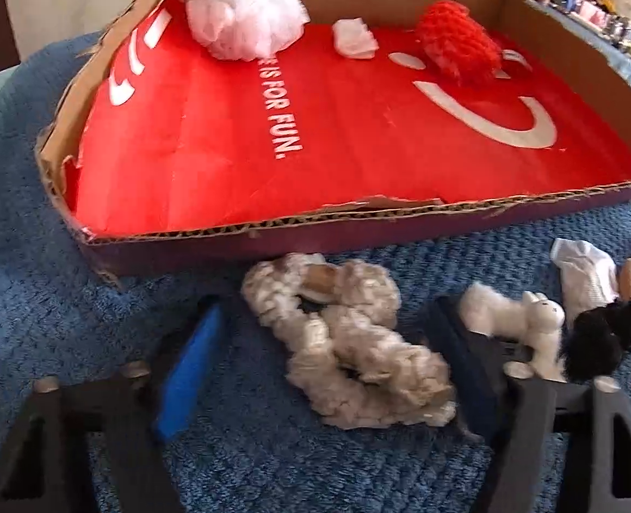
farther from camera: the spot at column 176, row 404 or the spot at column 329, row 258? the spot at column 329, row 258
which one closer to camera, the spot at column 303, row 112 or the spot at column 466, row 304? the spot at column 466, row 304
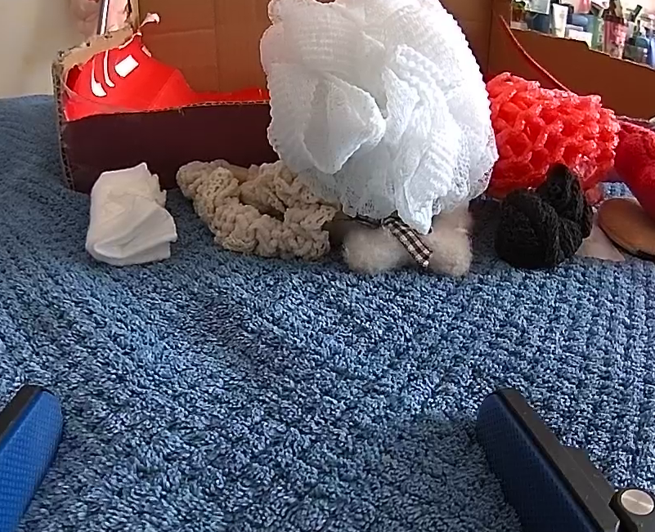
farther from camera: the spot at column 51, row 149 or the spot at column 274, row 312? the spot at column 51, row 149
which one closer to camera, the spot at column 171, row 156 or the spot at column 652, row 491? the spot at column 652, row 491
